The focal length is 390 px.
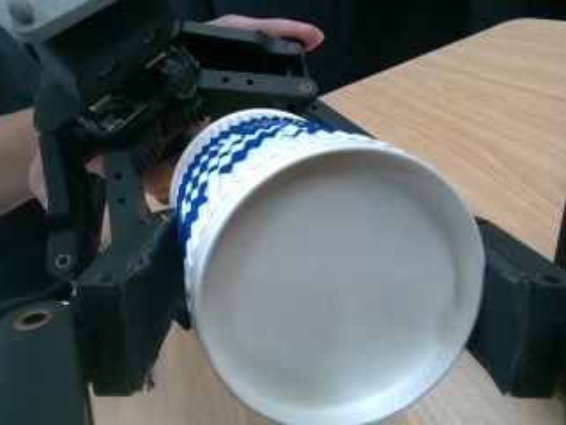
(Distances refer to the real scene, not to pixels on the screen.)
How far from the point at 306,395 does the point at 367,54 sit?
1.375 meters

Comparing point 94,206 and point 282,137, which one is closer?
point 282,137

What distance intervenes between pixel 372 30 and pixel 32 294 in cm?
124.9

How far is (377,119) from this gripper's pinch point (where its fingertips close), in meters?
0.328

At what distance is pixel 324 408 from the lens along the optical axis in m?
0.075

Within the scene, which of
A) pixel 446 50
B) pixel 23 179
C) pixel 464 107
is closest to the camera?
pixel 23 179

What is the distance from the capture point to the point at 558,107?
13.35 inches

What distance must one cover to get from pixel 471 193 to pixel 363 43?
113.8 cm

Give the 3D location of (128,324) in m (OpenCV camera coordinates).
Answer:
(-0.026, 0.019, 0.064)

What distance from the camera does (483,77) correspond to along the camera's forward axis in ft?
1.382

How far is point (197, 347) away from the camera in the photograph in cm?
23.4

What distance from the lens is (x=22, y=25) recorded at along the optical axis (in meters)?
0.092

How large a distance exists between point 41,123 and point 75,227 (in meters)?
0.043

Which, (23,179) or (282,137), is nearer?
(282,137)

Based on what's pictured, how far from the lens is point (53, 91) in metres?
0.143

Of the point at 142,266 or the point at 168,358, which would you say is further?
the point at 168,358

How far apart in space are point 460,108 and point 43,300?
0.435m

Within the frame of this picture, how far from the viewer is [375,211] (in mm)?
69

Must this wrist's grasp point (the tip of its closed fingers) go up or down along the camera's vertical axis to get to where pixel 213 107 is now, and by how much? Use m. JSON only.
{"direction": "up", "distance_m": 0.050}

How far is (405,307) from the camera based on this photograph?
0.074 m

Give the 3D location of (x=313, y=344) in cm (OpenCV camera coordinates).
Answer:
(0.6, 2.5, 7.3)

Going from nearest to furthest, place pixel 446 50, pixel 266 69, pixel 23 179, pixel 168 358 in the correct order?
pixel 266 69 < pixel 168 358 < pixel 23 179 < pixel 446 50

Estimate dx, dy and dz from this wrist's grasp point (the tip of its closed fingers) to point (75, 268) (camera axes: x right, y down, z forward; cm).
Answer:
(-7.6, 1.2, 1.5)

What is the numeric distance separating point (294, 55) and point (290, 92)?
1.8 centimetres

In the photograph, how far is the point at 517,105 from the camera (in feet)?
1.177

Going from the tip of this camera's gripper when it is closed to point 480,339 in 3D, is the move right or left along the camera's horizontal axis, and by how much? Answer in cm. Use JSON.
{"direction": "right", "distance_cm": 3.5}

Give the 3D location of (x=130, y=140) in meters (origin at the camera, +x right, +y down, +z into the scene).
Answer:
(-0.059, -0.027, 0.146)
